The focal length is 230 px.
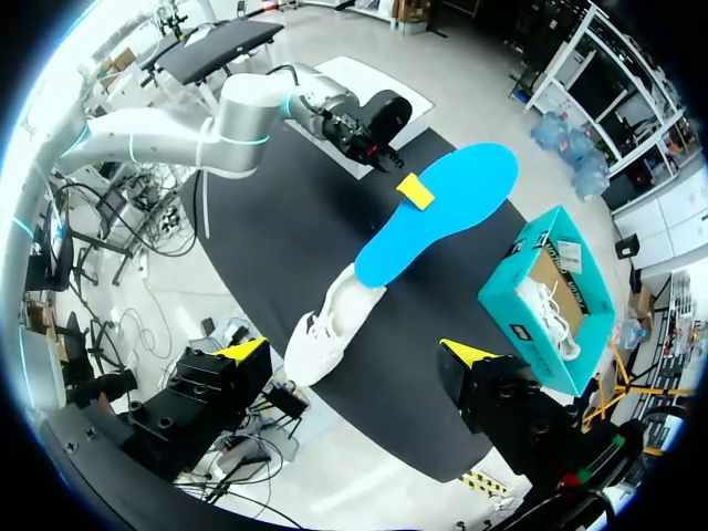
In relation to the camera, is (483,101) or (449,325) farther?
(483,101)

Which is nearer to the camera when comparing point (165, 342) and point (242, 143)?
point (242, 143)

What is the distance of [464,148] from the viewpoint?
0.229m

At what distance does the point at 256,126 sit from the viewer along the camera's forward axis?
11.27 inches

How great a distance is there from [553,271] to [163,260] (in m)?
2.105

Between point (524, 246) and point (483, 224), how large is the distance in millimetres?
131

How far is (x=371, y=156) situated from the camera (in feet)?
0.892

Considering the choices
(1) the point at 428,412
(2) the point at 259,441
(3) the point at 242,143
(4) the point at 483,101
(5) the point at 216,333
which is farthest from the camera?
(4) the point at 483,101

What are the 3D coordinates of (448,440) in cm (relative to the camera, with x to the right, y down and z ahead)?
(23.4, 45.4, 42.6)

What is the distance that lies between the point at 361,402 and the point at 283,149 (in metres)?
0.667

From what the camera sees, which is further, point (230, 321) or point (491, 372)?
point (230, 321)

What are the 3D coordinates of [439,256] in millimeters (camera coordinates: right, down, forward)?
(194, -11, 520)

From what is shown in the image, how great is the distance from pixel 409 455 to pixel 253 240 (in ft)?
2.161

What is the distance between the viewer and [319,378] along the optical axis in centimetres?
42.6

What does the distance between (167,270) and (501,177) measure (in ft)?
5.944

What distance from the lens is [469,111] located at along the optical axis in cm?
158.9

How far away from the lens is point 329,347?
14.67 inches

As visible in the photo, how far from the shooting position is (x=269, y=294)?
49.8cm

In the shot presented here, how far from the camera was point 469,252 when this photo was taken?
522 millimetres

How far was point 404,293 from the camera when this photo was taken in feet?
1.646

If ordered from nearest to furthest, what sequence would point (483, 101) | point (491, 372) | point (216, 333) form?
point (491, 372) < point (216, 333) < point (483, 101)

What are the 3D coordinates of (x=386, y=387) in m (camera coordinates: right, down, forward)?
(0.068, 0.279, 0.459)

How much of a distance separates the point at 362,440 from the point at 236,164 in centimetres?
139.8
